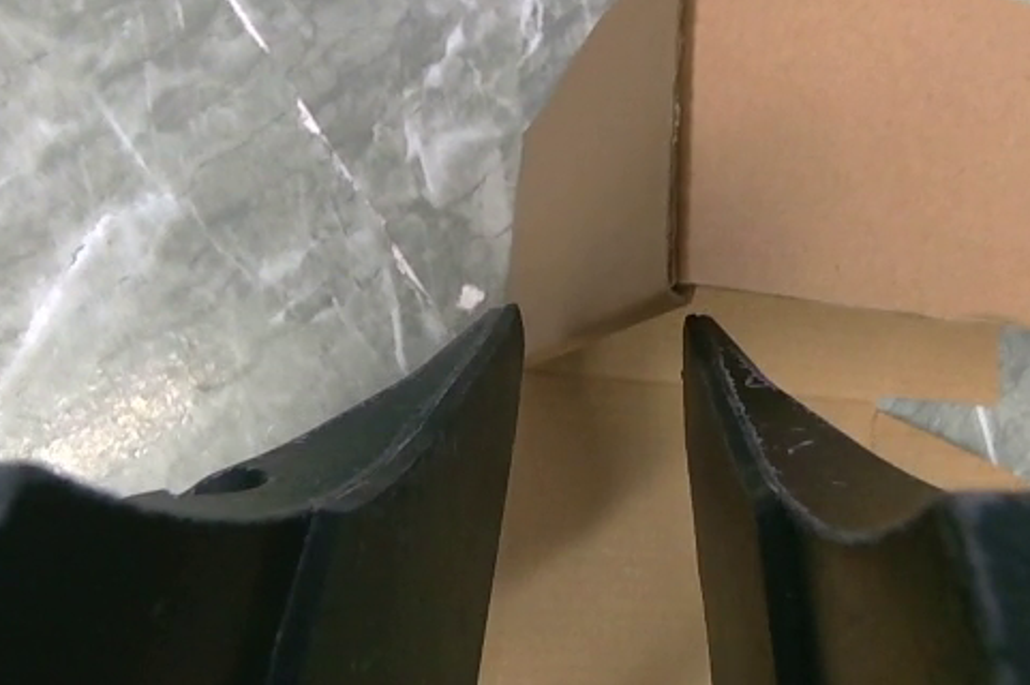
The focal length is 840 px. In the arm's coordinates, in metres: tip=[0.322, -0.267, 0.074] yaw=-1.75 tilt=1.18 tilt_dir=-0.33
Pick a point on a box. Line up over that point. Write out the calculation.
Box: pixel (861, 157)
Going straight down, the gripper lands at: (599, 331)
Offset right in the image ≈ 0.026 m
Offset up in the image ≈ 0.021 m
Image right, in the arm's axes = (cos(yaw), sin(yaw)) = (cos(-1.75), sin(-1.75)) = (-0.178, -0.984)
Image up, in the arm's axes = (-sin(yaw), cos(yaw)) = (0.984, -0.178)
Move = offset right × image right + offset up × image up = 0.026 × (-0.178, -0.984) + 0.021 × (0.984, -0.178) = (0.016, -0.029) m
New position = tip + move = (0.322, -0.267) + (0.016, -0.029) = (0.338, -0.296) m
Length of the move = √(0.016² + (-0.029)²) = 0.033 m
Lined up before moving (within 0.02 m)? 0.033 ≥ 0.02, so no
